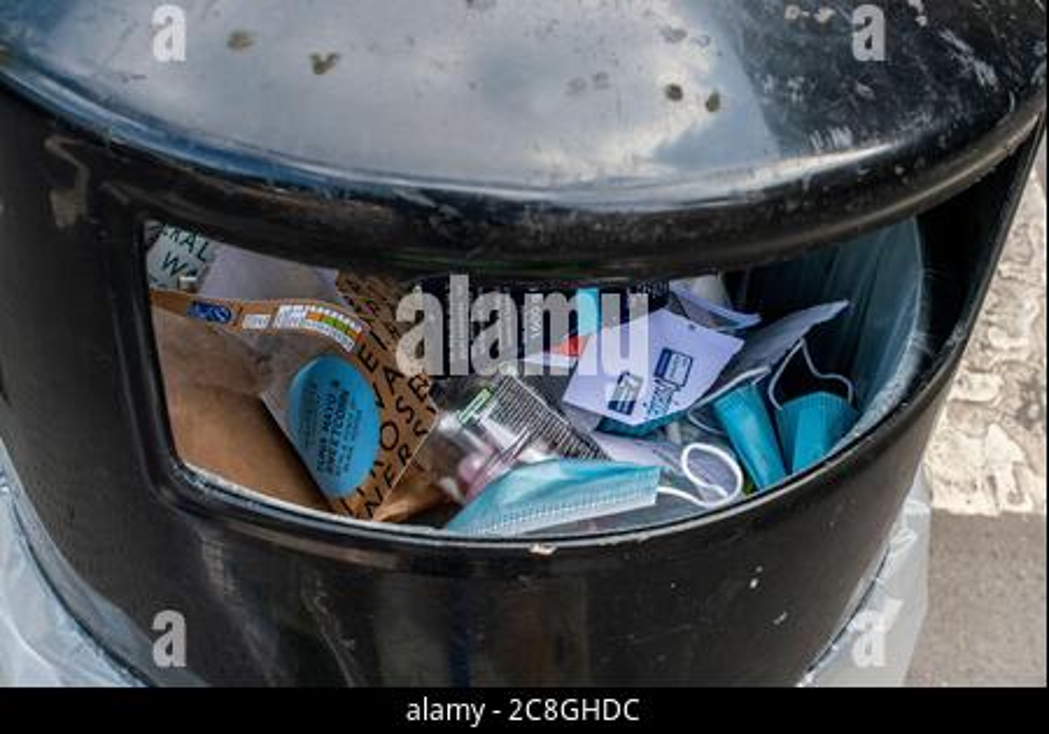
The blue disposable face mask located at (560, 497), length end to end?
0.16 m
What's the distance to the blue disposable face mask located at (560, 497) from the camera position?
1.23 m
How broad is the mask ear loop located at (812, 369)?
0.05 m
